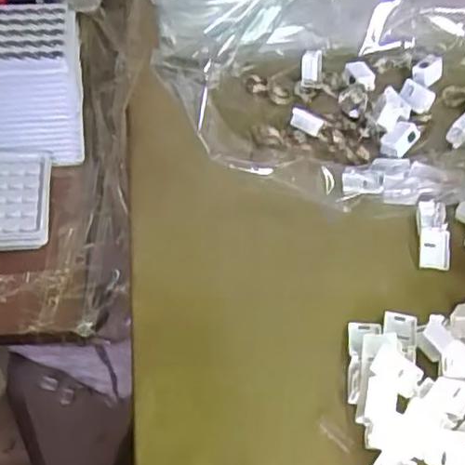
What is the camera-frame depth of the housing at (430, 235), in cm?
44.4
